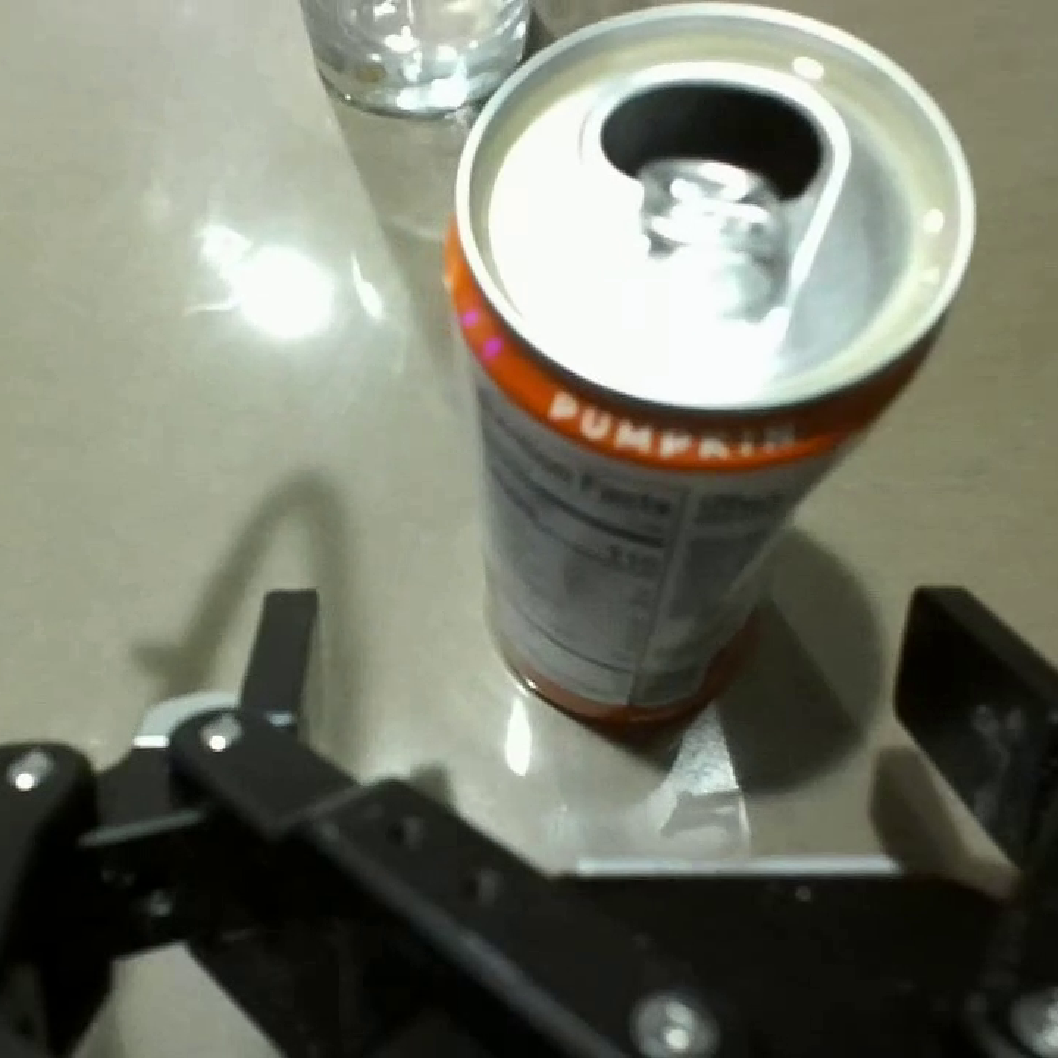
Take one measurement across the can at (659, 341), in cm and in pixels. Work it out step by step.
Physical size ≈ 5.1 cm
Edges: (454, 208), (842, 461)
Size in pixels = √((842 − 454)² + (461 − 208)²) = 463 px
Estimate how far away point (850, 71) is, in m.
0.122
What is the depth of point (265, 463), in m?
0.259
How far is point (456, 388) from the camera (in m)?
0.262
